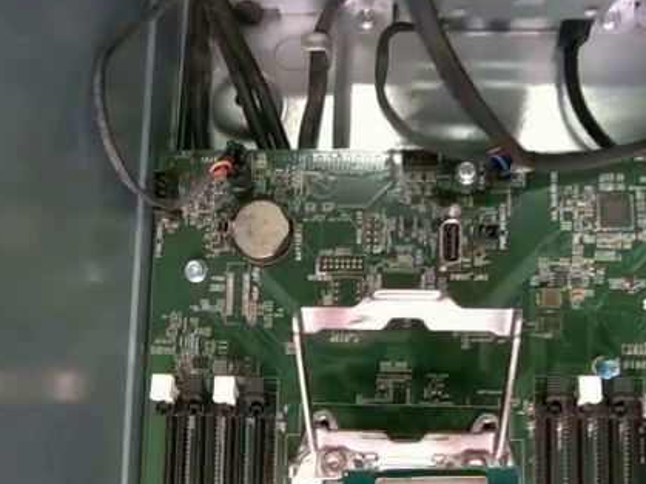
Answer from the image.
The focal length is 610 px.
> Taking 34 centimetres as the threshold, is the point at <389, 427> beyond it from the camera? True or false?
False
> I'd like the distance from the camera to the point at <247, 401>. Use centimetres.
19.9 centimetres
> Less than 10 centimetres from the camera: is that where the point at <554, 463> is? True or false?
False
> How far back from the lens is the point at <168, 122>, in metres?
0.241 metres
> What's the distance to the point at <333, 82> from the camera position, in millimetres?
244 millimetres
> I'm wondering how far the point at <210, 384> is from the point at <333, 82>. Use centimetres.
12.4 centimetres
